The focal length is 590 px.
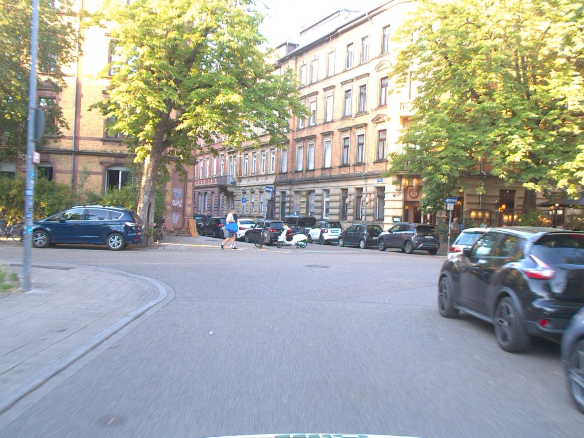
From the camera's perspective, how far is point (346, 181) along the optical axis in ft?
144

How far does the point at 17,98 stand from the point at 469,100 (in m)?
21.9

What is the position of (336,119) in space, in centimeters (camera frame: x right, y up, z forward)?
(343, 733, 4552)

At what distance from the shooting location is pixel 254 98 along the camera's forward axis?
2458 centimetres

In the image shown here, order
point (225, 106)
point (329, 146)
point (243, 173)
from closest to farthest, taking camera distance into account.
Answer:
point (225, 106) → point (329, 146) → point (243, 173)

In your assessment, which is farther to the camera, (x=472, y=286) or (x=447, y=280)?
(x=447, y=280)

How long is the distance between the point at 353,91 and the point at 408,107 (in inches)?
282

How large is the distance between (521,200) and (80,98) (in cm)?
2809

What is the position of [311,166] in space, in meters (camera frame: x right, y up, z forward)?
(1.64, 4.16, 49.26)

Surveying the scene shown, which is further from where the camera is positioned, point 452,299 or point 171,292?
point 171,292

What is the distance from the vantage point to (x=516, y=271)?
728 cm

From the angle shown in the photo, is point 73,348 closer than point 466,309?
Yes

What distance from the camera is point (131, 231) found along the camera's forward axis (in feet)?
77.0

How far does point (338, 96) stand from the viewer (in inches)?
1785

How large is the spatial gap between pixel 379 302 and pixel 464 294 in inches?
88.0

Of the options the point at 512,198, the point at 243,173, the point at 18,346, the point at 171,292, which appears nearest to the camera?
the point at 18,346

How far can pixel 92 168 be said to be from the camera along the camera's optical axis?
34.8m

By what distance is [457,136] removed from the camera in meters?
28.1

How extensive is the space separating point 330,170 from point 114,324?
38753mm

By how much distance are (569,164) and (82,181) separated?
24762 mm

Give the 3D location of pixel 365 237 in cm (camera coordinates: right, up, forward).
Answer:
(444, -108, 3546)

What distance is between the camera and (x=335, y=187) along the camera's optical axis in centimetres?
4525

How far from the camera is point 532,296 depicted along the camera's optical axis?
6.99 m
